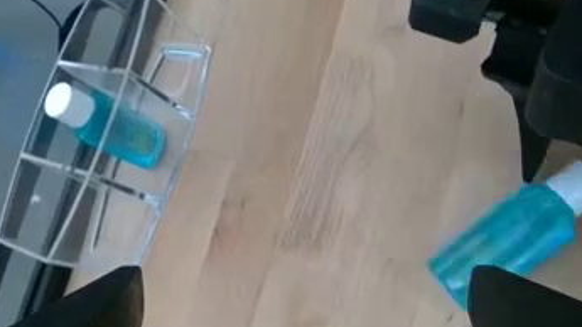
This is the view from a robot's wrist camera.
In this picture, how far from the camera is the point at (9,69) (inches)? 74.2 in.
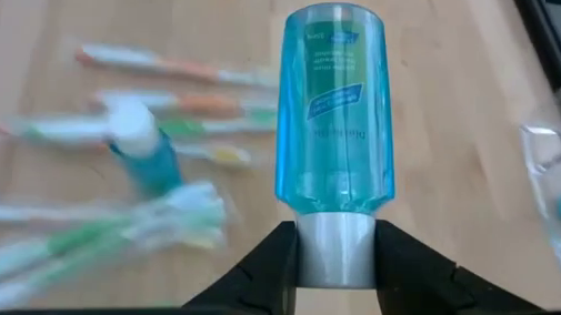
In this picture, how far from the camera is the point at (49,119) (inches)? 10.8 in.
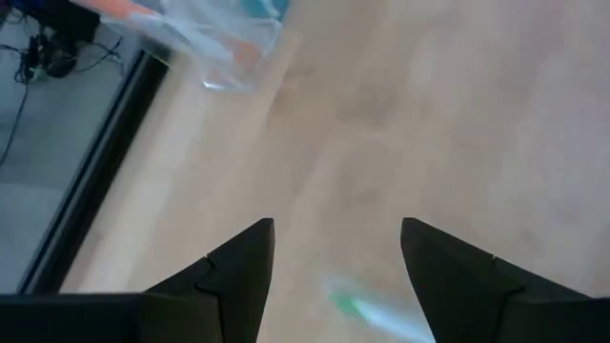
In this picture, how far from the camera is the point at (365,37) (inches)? 7.7 in.
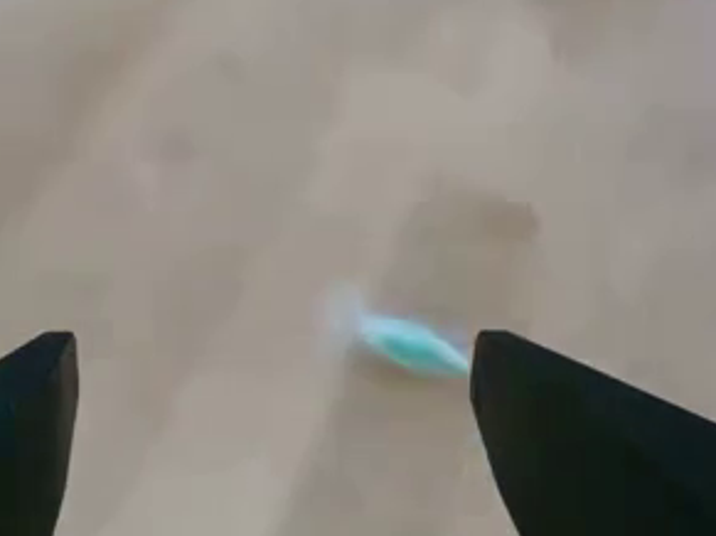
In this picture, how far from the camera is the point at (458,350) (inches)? 11.8 in.
